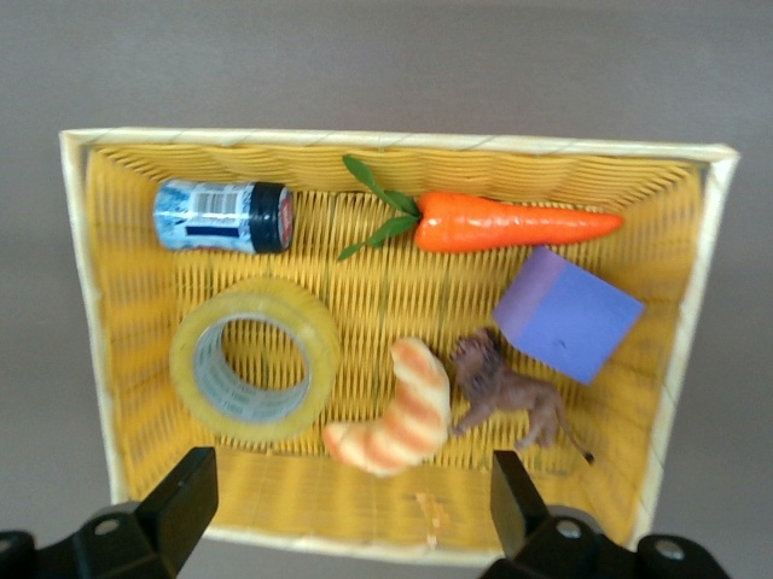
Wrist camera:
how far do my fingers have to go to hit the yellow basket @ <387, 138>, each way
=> right: 1 centimeter, up: 13 centimeters and forward: 11 centimeters
